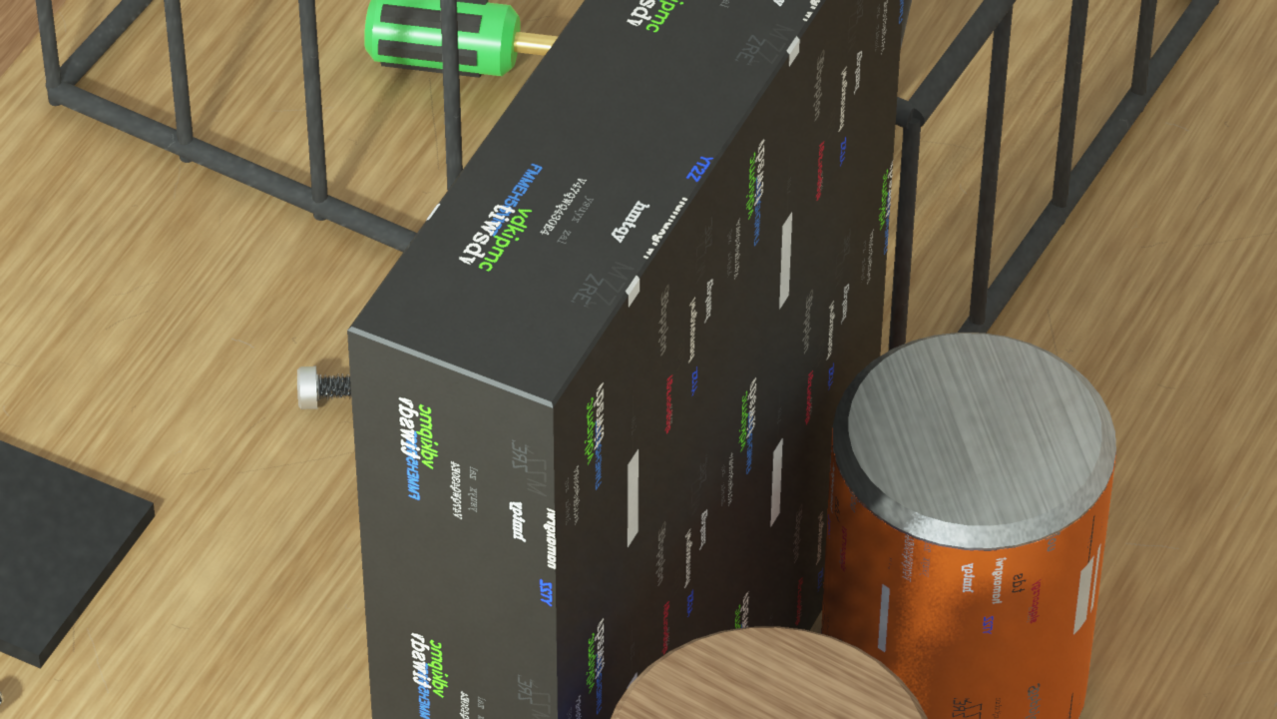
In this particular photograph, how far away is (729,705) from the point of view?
1103 mm

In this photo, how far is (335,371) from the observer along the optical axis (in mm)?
1367

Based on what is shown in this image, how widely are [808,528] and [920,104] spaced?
0.394 ft

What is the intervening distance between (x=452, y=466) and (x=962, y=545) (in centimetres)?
18.4

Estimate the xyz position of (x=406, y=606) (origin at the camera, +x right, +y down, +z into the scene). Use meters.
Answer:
(-0.055, 0.059, 1.102)

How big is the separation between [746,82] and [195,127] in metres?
0.382

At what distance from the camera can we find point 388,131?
1.433 meters

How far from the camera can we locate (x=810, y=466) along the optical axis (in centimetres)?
124.2

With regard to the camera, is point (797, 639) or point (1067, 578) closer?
point (797, 639)

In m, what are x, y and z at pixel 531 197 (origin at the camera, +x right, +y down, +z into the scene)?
(-0.025, -0.037, 1.063)

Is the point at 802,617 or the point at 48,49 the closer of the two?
the point at 802,617

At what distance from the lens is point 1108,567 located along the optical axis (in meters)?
1.320

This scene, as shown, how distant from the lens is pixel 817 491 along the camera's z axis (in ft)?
4.128

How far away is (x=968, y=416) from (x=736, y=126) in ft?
0.534

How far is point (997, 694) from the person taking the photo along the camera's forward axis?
123.5 cm

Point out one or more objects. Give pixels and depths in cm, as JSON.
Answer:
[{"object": "screwdriver", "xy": [419, 42], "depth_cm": 143.5}]

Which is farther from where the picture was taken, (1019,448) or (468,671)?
(1019,448)

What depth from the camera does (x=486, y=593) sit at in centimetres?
108.3
